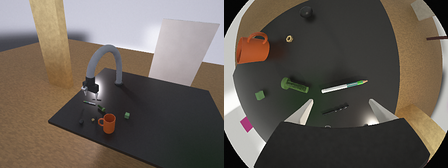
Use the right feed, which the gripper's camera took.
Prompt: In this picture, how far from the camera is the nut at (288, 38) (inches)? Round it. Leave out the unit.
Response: 6

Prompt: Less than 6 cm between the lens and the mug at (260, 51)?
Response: no

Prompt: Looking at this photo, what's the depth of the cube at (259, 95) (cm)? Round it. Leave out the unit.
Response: 18

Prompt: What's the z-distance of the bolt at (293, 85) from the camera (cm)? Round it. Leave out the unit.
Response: 16

